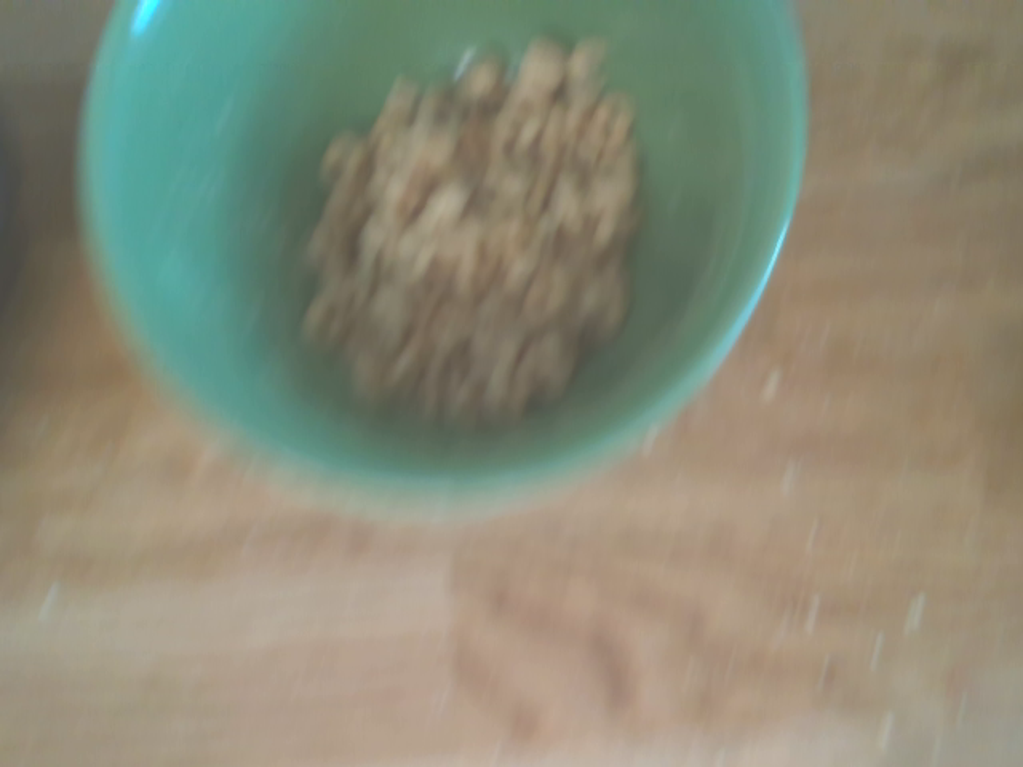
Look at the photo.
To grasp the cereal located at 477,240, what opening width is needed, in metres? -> 0.083 metres
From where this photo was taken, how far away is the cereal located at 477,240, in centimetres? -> 25.0 centimetres
